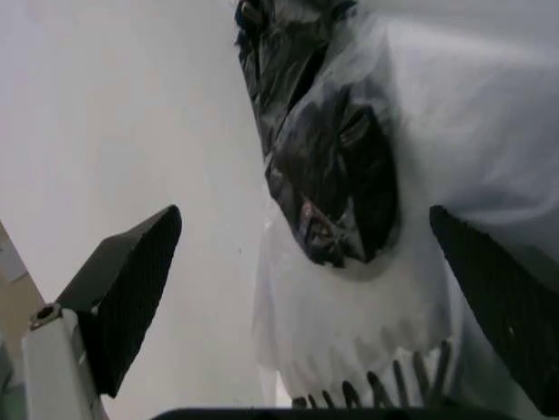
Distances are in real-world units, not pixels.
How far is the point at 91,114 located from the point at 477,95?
13.72 inches

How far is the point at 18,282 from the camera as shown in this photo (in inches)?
62.83

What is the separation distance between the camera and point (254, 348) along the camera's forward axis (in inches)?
10.74

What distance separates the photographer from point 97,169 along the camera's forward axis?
1.115 ft

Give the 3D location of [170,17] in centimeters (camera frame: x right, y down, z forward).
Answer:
(-8.0, -10.6, 21.4)

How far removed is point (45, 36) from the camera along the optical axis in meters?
0.321

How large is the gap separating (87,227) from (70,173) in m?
0.058

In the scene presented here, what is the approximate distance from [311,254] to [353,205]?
0.104ft

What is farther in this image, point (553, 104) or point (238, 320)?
point (238, 320)

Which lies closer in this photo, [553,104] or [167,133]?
[553,104]

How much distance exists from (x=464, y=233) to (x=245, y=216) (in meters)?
0.158

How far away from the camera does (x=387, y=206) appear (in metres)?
0.121

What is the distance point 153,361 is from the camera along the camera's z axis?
409 millimetres

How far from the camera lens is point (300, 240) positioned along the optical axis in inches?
5.67

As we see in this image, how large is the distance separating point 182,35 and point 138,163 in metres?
0.120

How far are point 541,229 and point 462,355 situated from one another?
4.5 centimetres

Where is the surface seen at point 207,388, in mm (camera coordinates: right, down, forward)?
(-86, 159, 347)

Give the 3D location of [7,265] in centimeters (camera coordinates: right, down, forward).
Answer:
(-150.6, 23.1, 158.7)

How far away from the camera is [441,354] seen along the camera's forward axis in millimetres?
120

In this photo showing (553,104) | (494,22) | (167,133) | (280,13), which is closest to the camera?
(553,104)

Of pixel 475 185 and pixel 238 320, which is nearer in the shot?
pixel 475 185

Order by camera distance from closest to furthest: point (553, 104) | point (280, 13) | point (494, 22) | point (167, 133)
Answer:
point (553, 104) → point (494, 22) → point (280, 13) → point (167, 133)

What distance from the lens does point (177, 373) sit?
14.91 inches
